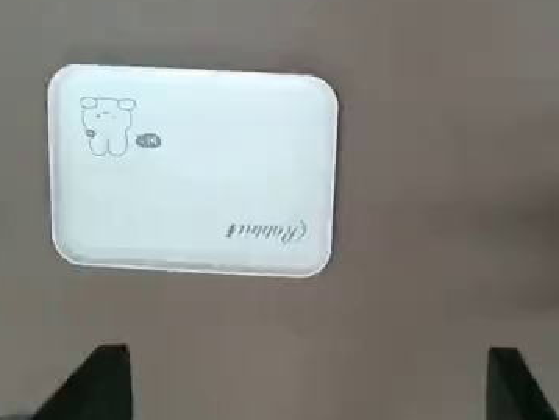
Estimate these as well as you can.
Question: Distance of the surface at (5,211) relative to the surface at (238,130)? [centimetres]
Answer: 27.8 centimetres

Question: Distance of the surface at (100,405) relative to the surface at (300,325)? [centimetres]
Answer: 58.0 centimetres

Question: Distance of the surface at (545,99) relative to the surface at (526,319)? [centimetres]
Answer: 24.8 centimetres

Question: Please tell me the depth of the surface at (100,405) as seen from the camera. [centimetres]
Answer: 13.2 centimetres

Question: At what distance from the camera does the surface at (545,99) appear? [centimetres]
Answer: 60.9 centimetres

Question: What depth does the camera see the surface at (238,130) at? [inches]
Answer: 25.7 inches

